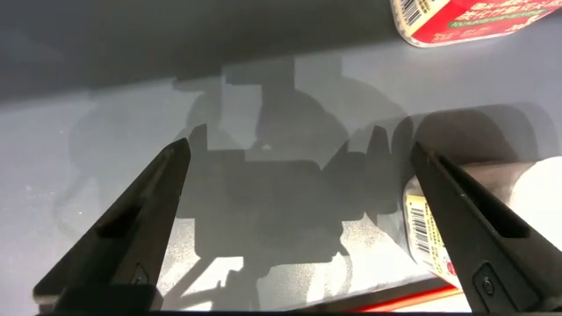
* **pixel (434, 114) z distance from camera:** 166 mm
* **distance camera to pixel (18, 247):** 139 mm
* **which nearer pixel (184, 162) vs pixel (371, 96):** Pixel (184, 162)
* **pixel (434, 114)–pixel (386, 76) distance:** 36 mm
* **pixel (450, 49) z distance from camera:** 168 mm
